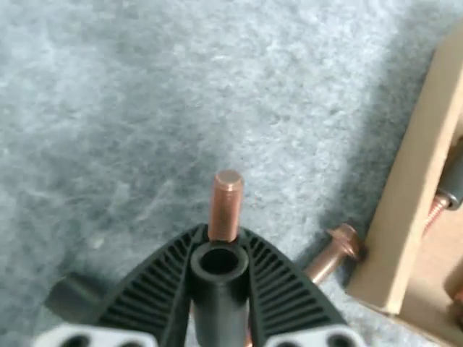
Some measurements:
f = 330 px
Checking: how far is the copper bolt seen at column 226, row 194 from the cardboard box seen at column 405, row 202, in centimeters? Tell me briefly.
Around 8.6 cm, point to point.
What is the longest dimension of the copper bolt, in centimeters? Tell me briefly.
2.4 cm, roughly.
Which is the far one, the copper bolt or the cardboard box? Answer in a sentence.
I think the cardboard box.
